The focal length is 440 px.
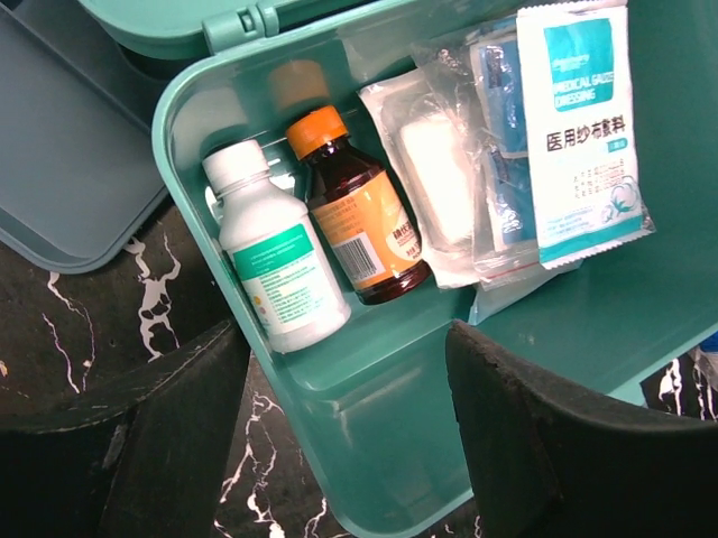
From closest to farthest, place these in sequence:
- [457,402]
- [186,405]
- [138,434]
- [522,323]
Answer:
[138,434] → [186,405] → [457,402] → [522,323]

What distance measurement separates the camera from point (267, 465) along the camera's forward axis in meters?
0.253

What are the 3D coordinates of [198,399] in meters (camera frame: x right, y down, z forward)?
(-0.035, 0.029, 0.099)

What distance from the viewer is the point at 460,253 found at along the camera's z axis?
0.691ft

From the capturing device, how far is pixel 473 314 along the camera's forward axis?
257 mm

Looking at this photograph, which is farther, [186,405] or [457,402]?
[457,402]

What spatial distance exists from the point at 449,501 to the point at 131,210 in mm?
196

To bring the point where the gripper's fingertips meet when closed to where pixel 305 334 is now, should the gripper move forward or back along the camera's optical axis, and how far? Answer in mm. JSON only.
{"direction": "forward", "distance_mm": 57}

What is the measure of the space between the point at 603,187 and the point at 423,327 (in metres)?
0.127

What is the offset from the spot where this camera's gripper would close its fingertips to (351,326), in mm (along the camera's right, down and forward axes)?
(2, 13, 109)

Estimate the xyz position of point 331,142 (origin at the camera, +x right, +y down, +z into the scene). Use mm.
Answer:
(-9, -63, 213)

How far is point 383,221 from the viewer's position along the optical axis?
0.693ft

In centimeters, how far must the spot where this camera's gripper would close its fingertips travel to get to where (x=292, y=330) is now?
6.2

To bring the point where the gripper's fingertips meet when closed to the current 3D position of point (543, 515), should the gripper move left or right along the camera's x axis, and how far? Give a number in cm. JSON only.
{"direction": "right", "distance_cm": 3.4}

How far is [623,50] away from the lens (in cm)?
17.7

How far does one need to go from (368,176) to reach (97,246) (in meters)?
0.139

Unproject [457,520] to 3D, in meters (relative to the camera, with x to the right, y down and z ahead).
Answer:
(0.072, 0.168, 0.294)

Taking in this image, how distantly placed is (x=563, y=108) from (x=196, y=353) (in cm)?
16.2

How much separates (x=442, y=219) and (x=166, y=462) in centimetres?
15.8

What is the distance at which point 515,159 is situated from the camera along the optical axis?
0.620 ft

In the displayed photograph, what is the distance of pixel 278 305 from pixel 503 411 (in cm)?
13.1

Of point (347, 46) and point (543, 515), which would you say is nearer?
point (543, 515)

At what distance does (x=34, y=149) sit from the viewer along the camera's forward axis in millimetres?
208

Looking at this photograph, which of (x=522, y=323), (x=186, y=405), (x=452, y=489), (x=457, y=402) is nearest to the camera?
(x=186, y=405)

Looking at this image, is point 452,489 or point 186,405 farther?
point 452,489

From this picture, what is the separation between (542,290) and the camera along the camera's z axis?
0.258 m

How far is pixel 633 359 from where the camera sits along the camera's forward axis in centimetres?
18.2
